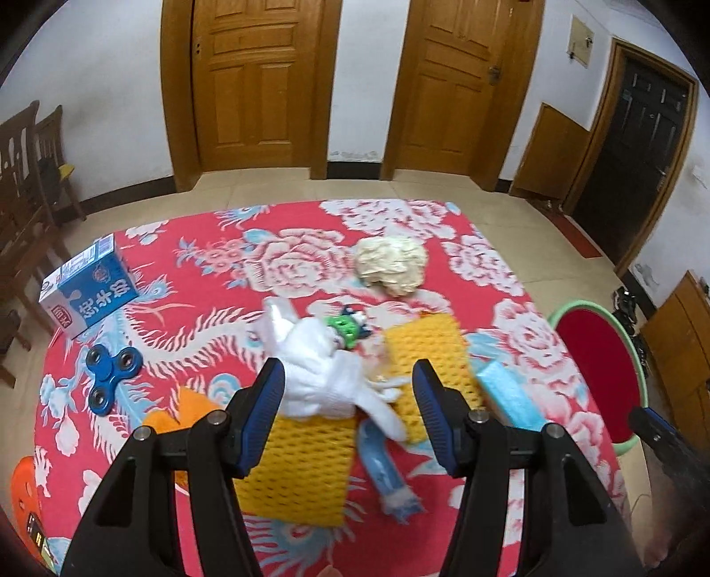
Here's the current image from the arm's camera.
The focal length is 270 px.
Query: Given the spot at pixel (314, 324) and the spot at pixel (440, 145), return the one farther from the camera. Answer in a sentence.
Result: Measured from the camera, the farther of the spot at pixel (314, 324) and the spot at pixel (440, 145) is the spot at pixel (440, 145).
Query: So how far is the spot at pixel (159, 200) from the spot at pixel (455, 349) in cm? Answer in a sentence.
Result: The estimated distance from the spot at pixel (455, 349) to the spot at pixel (159, 200) is 187.2 cm.
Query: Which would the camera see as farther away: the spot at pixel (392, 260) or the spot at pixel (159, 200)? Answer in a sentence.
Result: Looking at the spot at pixel (392, 260) and the spot at pixel (159, 200), the one further back is the spot at pixel (159, 200).
